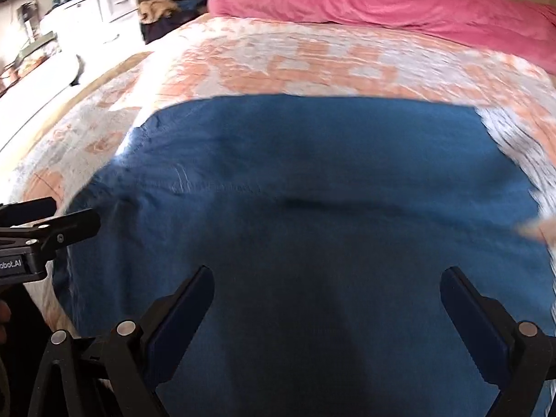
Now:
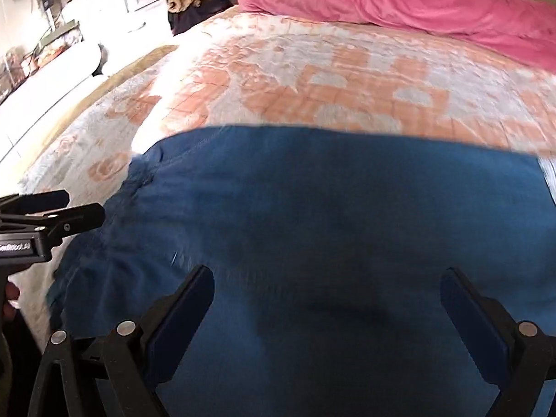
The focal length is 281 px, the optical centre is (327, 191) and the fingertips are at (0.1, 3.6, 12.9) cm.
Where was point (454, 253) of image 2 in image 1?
[402, 172]
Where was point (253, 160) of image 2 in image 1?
[236, 117]
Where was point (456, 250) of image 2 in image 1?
[403, 169]
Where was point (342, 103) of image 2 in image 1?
[306, 80]
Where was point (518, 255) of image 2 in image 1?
[459, 170]
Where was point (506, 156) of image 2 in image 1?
[446, 107]
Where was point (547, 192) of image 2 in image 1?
[484, 131]
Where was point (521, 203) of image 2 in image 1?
[461, 137]
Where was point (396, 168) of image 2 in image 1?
[351, 116]
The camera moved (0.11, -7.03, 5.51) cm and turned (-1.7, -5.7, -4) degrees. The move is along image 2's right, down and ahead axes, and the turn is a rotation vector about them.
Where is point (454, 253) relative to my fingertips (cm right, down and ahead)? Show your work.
In image 1: (402, 172)
Lens distortion: too large to triangulate
Depth by eye ≈ 19.3 cm
Right of the camera ≈ 9.6 cm
Down from the camera ≈ 4.7 cm
From the fingertips = (right, down, depth) − fingertips = (9.6, 4.7, 19.3) − (0.1, 3.6, 12.9) = (9.5, 1.1, 6.4) cm
Between the fingers? no
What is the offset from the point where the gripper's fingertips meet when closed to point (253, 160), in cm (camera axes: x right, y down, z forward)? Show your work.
In image 1: (236, 117)
Lens distortion: too large to triangulate
Depth by eye ≈ 25.1 cm
Right of the camera ≈ -6.8 cm
Down from the camera ≈ -2.8 cm
From the fingertips = (right, down, depth) − fingertips = (-6.8, -2.8, 25.1) − (0.1, 3.6, 12.9) = (-6.9, -6.4, 12.2) cm
Between the fingers? no
